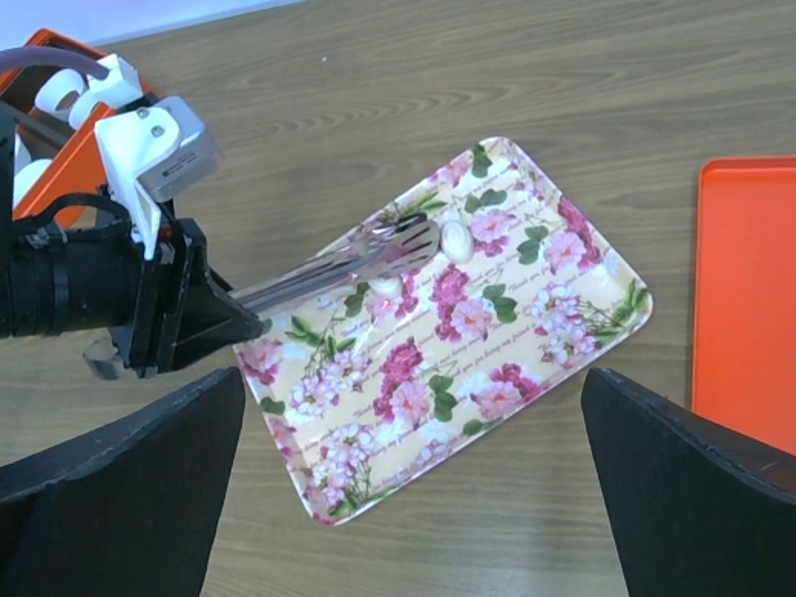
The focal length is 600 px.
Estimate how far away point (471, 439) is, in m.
0.430
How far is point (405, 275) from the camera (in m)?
0.501
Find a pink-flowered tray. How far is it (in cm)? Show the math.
Location: (373, 389)
Edges: (271, 433), (585, 218)
Size in the image = √((585 - 271)² + (433 - 218)²) = 381 px
Real size ≈ 29.8 cm
Depth = focal length × real size / size in the image = 600 × 29.8 / 381 = 46.9 cm
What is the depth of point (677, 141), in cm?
47.5
